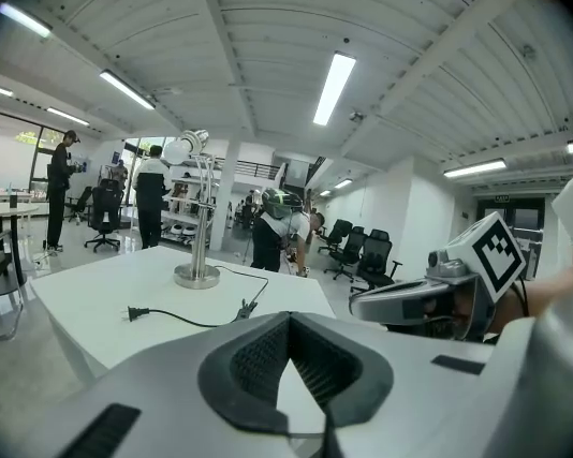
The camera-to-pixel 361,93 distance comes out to 1.7m.
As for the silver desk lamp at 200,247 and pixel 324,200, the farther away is pixel 324,200.
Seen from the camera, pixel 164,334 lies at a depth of 0.2m.
